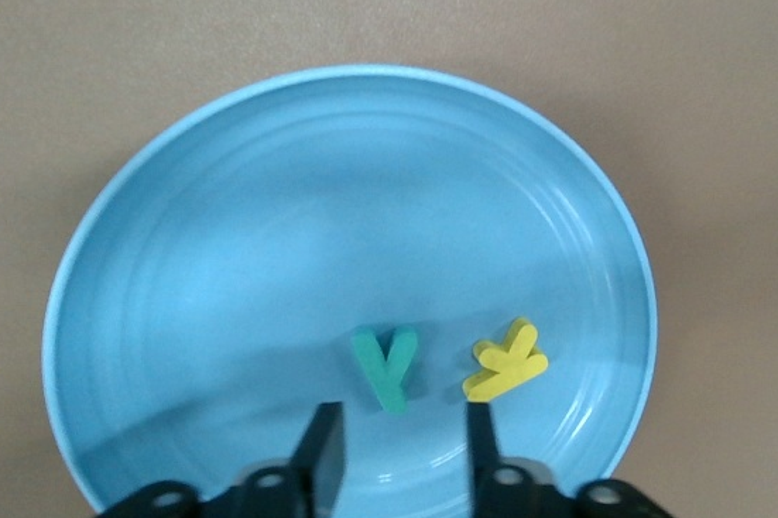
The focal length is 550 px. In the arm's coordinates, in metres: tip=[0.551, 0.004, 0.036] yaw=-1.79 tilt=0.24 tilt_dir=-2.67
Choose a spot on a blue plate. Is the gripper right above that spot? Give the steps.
Blue plate: at (335, 208)
Where the gripper would land: (394, 377)
Gap right in the image ≈ -0.017 m
Gap up in the image ≈ 0.062 m
Image right, in the arm's axes = (cos(yaw), sin(yaw)) = (cos(-1.79), sin(-1.79)) = (-0.217, -0.976)
Image up, in the arm's axes = (-sin(yaw), cos(yaw)) = (0.976, -0.217)
Move = gap right × image right + gap up × image up = -0.017 × (-0.217, -0.976) + 0.062 × (0.976, -0.217) = (0.064, 0.003) m
New position = tip + move = (0.551, 0.004) + (0.064, 0.003) = (0.615, 0.007) m
Length of the move = √(0.064² + 0.003²) = 0.064 m
Lined up (within 0.02 m)? 0.064 ≥ 0.02, so no
